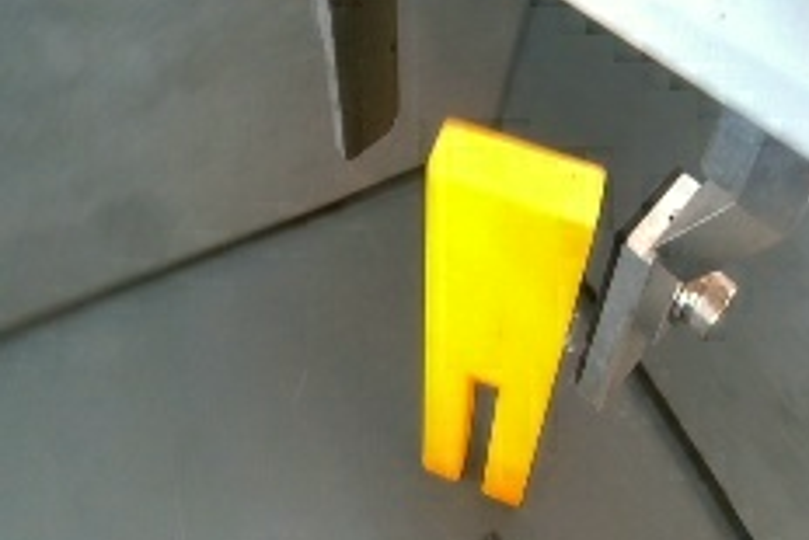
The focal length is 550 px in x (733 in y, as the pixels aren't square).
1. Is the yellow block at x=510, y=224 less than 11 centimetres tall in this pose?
No
